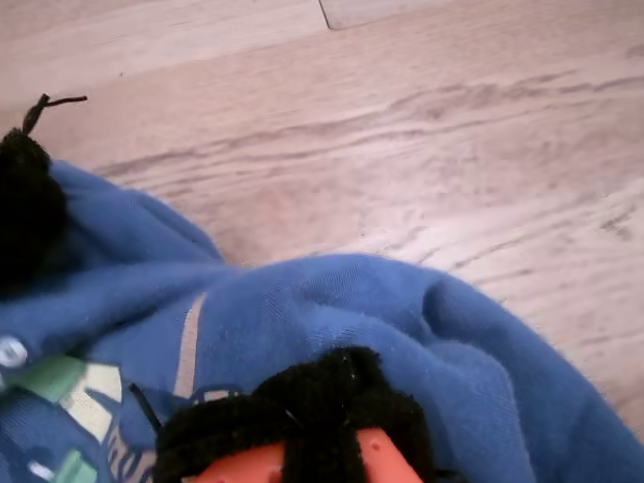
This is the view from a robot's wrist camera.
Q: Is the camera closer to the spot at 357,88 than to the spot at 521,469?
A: Nope.
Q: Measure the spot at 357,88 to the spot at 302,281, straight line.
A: ~12.7 cm
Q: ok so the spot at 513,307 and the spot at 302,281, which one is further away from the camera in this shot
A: Looks like the spot at 513,307.
